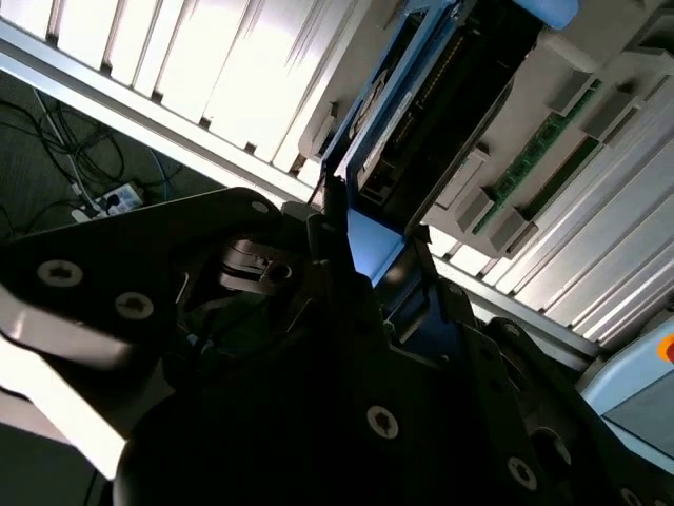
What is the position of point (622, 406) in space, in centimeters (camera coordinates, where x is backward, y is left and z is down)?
(-43.0, -30.0, 16.2)

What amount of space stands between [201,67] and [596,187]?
13.04 inches

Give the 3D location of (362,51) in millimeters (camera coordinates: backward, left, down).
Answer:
(-293, -19, -141)

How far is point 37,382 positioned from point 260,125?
11.41 inches

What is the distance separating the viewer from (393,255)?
0.452 feet

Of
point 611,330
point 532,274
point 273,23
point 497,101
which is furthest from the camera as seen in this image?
point 611,330

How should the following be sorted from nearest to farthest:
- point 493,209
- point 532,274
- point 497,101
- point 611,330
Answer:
1. point 497,101
2. point 493,209
3. point 532,274
4. point 611,330

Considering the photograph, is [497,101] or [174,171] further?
[174,171]

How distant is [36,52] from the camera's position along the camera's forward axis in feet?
0.99

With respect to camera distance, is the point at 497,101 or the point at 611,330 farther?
the point at 611,330

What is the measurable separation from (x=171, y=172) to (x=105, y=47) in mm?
980

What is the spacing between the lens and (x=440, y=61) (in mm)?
126

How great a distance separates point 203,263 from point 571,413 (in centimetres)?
9.3

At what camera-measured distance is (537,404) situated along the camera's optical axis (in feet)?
0.33

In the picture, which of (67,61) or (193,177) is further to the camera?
(193,177)

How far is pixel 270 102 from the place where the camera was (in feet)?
1.05

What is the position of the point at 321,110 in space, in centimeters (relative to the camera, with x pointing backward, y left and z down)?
(-31.5, 1.0, -10.6)

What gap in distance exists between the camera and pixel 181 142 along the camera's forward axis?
338 mm

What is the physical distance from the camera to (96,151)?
3.917 feet

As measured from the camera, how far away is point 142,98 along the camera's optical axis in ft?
1.04

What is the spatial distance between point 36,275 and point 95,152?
133.5 cm

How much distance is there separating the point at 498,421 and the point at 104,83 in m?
0.35

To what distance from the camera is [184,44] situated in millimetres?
300
